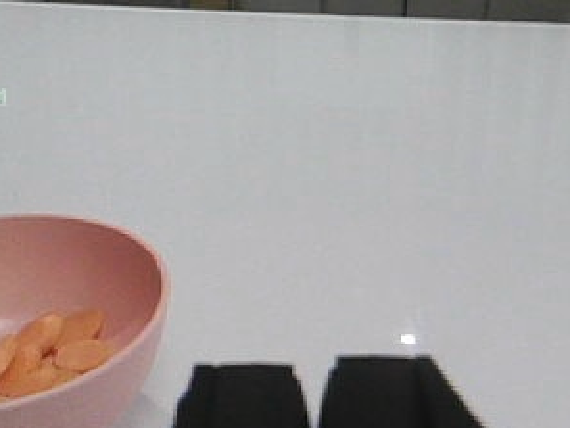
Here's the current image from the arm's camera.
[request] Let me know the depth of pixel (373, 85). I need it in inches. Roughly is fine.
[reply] 29
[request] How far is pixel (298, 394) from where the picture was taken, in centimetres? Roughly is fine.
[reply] 11
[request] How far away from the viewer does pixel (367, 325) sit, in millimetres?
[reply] 448
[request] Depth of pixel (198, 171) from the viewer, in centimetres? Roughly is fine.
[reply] 59
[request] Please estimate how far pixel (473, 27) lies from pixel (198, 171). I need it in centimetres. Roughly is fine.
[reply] 38
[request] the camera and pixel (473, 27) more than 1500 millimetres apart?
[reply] No.
